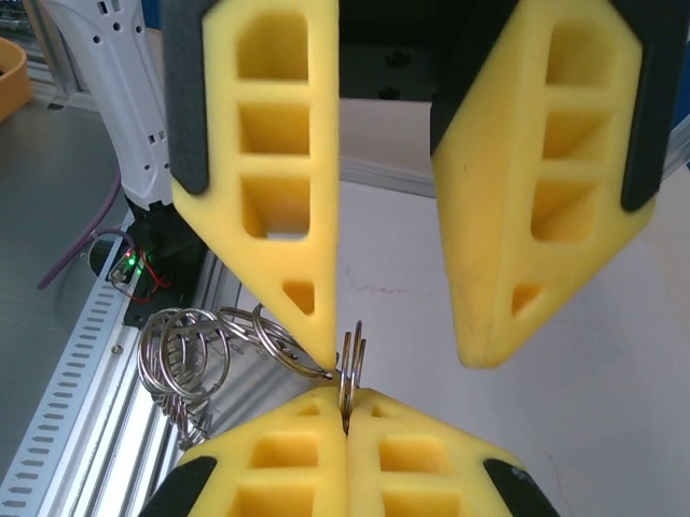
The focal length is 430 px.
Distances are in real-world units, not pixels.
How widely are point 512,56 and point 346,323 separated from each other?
0.504 m

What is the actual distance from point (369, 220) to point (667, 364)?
1.650ft

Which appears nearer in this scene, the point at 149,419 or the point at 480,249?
the point at 480,249

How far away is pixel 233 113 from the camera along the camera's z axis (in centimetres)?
6.1

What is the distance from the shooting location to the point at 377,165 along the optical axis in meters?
0.804

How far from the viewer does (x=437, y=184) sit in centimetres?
11.0

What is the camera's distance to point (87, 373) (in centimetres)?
45.8

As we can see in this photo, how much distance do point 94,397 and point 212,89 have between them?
0.488 metres

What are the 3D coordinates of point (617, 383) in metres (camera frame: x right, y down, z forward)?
(0.389, 0.178, 0.595)

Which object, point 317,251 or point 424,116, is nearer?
point 317,251

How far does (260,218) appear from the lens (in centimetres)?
7.4

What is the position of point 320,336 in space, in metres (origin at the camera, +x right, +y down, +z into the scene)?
(-0.004, 0.012, 0.068)

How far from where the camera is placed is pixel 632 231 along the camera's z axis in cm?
6.7

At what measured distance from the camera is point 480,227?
0.254 feet

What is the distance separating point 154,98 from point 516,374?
1.761 ft

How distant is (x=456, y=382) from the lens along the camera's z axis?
21.42 inches

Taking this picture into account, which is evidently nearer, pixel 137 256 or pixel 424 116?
pixel 137 256

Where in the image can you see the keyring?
[352,363]
